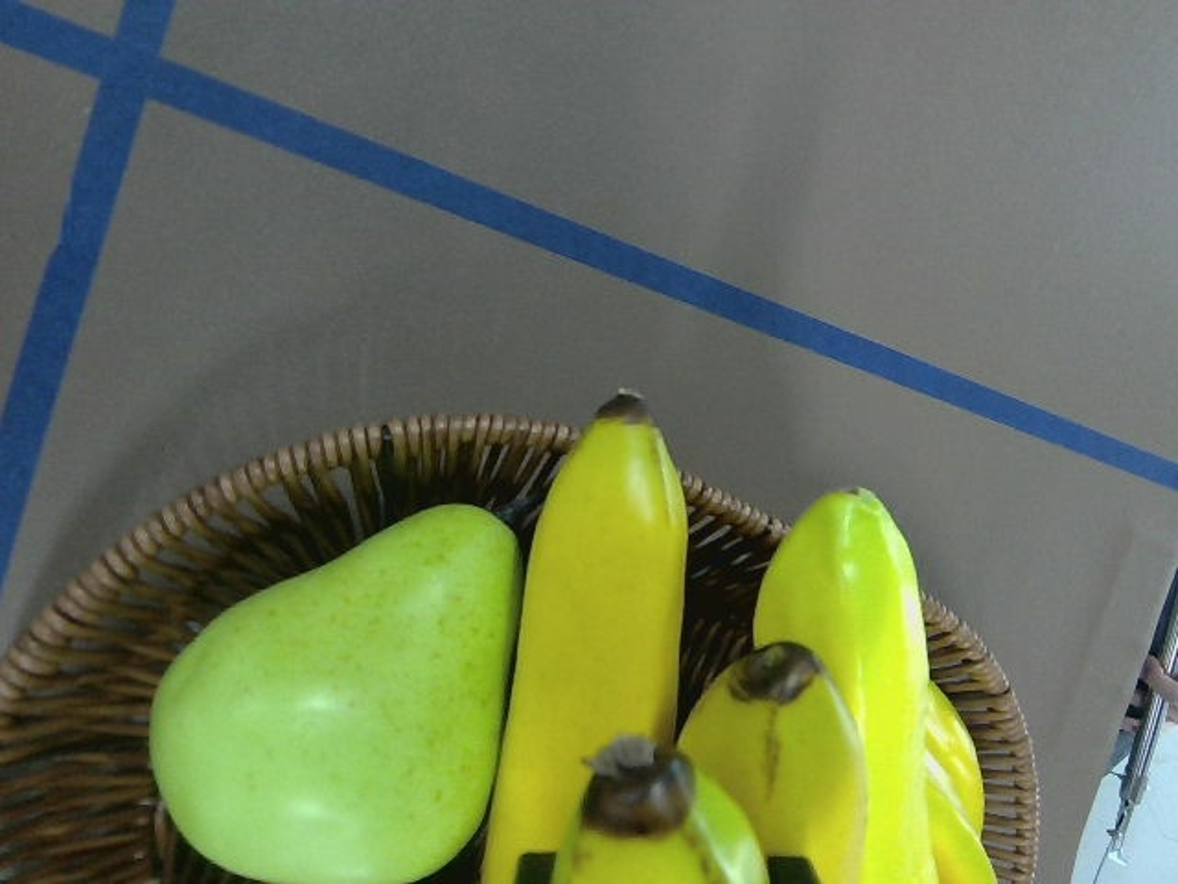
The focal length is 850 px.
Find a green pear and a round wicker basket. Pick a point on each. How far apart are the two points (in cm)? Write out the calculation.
Green pear: pixel (328, 717), depth ≈ 16.7 cm
Round wicker basket: pixel (83, 818), depth ≈ 20.5 cm
Difference in the image plane ≈ 8.0 cm
Depth difference = 20.5 − 16.7 = 3.8 cm
Distance = √(difference in the image plane² + depth difference²) = √(8.0² + 3.8²) = 8.9 cm
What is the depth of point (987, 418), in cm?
30.0
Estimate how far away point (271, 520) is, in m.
0.197
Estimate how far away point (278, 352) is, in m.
0.220
